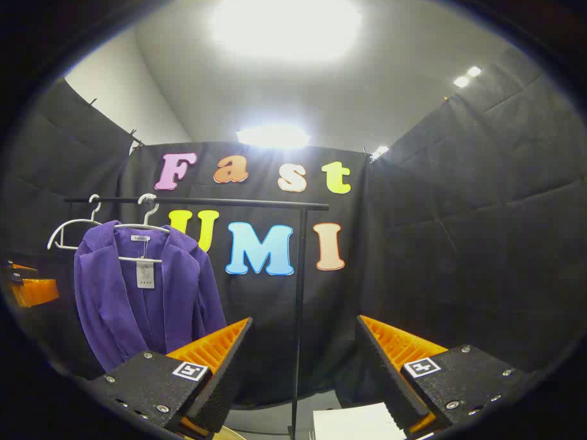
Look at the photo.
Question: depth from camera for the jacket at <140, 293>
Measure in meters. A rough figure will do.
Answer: 0.39 m

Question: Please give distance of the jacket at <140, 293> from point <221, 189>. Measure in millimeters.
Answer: 904 mm

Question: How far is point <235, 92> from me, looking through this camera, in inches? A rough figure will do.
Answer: 79 in

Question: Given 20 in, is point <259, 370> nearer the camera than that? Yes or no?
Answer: no

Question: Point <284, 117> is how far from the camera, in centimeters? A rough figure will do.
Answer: 259 cm

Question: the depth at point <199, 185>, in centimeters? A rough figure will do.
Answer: 119 cm

